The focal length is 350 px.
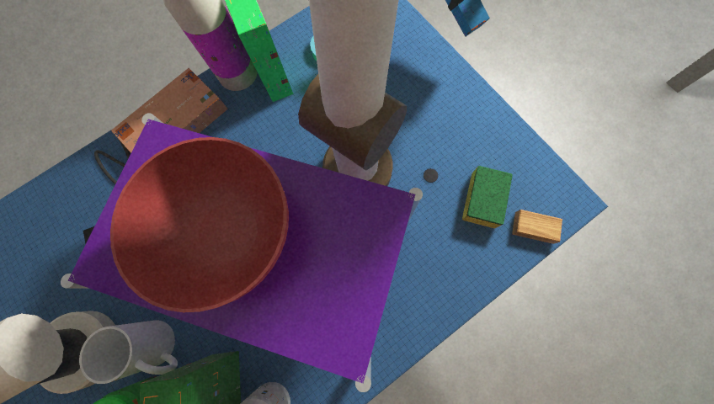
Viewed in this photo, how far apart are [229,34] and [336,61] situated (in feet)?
1.155

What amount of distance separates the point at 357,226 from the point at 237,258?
0.140 m

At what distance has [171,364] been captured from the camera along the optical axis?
0.498m

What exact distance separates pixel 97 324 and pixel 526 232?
2.246 feet

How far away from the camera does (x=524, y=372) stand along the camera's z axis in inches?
42.62

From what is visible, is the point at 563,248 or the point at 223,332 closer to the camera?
the point at 223,332

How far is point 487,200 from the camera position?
1.817ft

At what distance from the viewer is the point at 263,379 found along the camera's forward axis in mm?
533

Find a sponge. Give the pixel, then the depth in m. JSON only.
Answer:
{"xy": [487, 197], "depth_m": 0.555}

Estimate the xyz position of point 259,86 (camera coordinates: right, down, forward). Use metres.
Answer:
(-0.187, -0.223, 0.663)

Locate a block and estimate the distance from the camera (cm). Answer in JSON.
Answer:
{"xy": [537, 226], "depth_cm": 55.3}

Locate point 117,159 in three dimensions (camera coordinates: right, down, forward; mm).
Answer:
(-441, -78, 636)

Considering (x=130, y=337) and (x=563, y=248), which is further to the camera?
(x=563, y=248)

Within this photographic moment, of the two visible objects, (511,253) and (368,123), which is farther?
(511,253)

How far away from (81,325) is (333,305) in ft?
1.418

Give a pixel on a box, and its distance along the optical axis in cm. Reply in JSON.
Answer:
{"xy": [259, 46], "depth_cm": 51.7}

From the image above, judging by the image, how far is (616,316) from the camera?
1114mm

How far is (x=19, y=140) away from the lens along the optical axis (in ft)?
4.443

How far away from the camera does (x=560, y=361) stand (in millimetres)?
1087

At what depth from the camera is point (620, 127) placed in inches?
50.21
